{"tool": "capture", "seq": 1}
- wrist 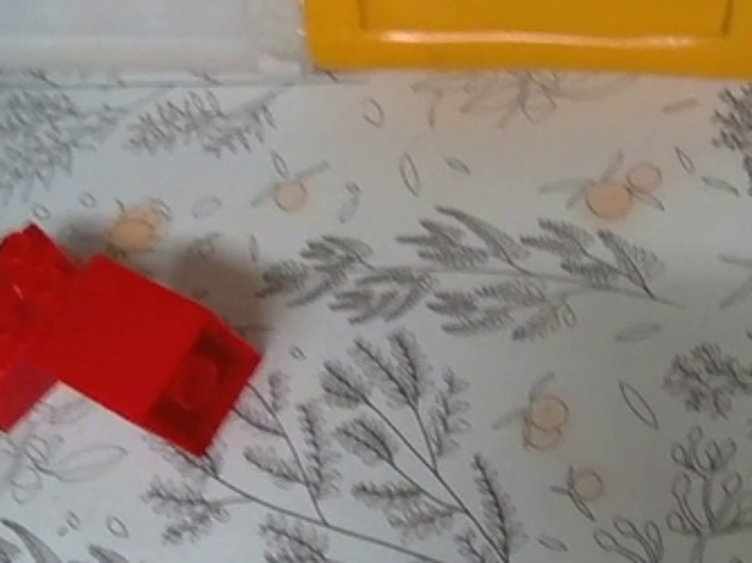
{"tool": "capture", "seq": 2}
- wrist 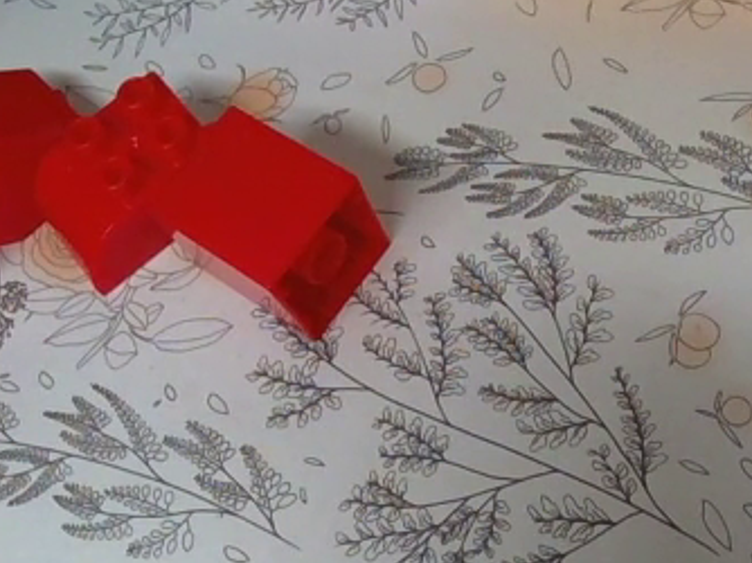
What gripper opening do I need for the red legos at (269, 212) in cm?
Around 3.1 cm, I'd say.
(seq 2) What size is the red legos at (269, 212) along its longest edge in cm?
I'd guess 4.9 cm.
